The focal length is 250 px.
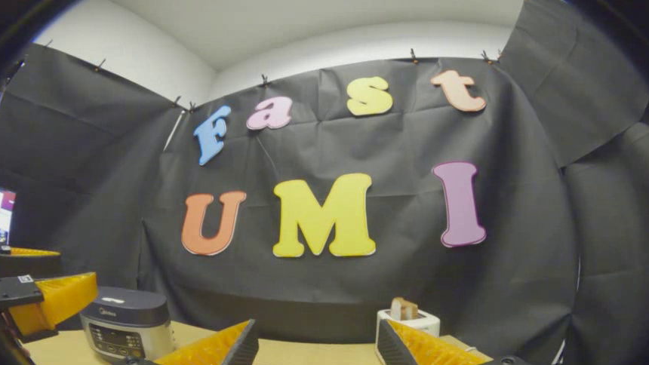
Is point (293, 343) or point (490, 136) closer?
point (293, 343)

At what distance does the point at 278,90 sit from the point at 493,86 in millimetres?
1072

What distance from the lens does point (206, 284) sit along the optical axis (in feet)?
2.692

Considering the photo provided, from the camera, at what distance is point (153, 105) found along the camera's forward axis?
120.8cm

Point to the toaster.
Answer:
[409, 320]

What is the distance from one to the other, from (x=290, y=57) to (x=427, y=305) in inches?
85.26

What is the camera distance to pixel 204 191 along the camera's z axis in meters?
1.051

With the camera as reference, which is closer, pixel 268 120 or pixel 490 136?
pixel 490 136

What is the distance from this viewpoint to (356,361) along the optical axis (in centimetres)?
51.5

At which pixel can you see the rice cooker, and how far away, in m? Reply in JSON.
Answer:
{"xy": [129, 322], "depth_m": 0.298}

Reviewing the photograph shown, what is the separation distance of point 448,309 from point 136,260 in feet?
4.661

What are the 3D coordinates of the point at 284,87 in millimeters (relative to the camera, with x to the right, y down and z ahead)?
(-201, -590, 1243)

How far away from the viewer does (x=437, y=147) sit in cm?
85.1

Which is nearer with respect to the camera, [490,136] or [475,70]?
[490,136]

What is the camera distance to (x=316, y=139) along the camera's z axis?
1.012 metres

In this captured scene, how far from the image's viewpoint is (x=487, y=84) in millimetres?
904

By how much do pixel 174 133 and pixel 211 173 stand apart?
0.529 m

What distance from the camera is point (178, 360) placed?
66 millimetres

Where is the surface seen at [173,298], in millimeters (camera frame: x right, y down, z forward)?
(-676, 543, 833)
